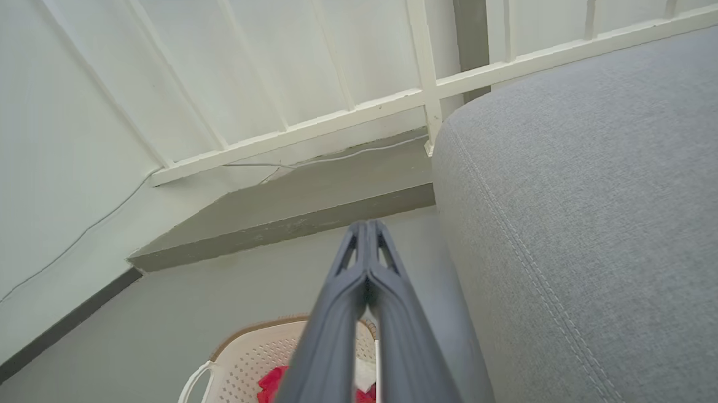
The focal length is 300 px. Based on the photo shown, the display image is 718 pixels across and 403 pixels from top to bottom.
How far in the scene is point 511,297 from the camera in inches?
9.32

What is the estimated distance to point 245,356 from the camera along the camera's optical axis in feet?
1.603

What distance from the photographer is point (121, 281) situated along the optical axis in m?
0.909

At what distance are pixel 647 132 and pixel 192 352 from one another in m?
0.832

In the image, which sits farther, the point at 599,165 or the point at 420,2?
the point at 420,2

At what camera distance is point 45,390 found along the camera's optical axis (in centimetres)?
69.0

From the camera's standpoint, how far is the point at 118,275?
0.904m

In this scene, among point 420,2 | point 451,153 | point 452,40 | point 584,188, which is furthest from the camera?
point 452,40

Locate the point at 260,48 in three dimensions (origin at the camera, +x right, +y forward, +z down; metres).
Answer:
(-0.246, 0.754, -0.384)

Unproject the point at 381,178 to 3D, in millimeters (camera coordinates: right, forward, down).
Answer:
(63, 825, -63)

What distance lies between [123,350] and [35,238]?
38.1cm

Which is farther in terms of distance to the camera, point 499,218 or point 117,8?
point 117,8

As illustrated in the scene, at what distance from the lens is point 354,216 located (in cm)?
80.4

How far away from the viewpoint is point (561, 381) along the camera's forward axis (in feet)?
0.586

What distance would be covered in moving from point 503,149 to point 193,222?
3.123ft

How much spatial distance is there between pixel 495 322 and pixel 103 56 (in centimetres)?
101.7

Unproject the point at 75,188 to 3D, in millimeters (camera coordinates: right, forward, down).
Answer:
(-758, 775, -35)

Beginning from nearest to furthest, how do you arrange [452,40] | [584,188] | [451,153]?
[584,188] < [451,153] < [452,40]

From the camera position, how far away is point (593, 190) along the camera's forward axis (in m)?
0.234

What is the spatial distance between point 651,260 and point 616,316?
44 millimetres

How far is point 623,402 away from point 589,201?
0.459 feet

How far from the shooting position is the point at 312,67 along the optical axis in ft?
2.562
